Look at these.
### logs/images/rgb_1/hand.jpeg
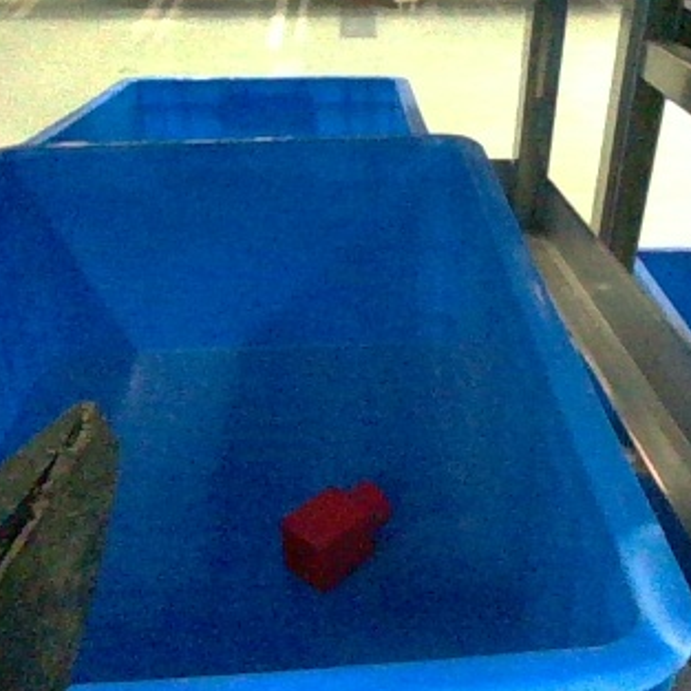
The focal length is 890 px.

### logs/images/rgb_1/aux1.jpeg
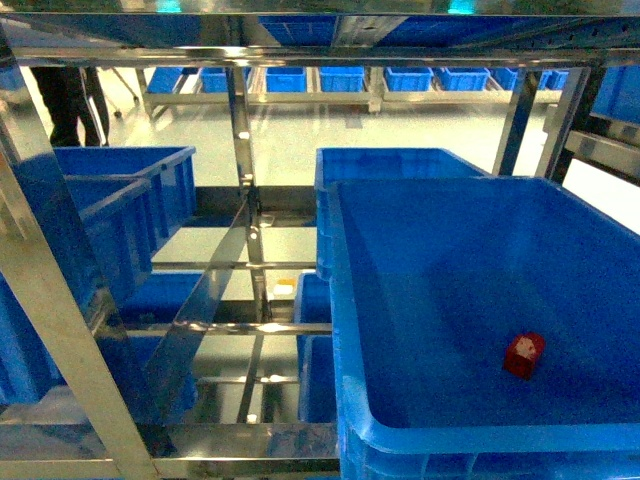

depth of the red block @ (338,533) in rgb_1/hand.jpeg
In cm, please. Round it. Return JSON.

{"value_cm": 46}

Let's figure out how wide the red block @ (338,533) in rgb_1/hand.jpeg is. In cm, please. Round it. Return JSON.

{"value_cm": 4}

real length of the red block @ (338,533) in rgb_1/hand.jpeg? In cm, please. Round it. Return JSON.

{"value_cm": 6}

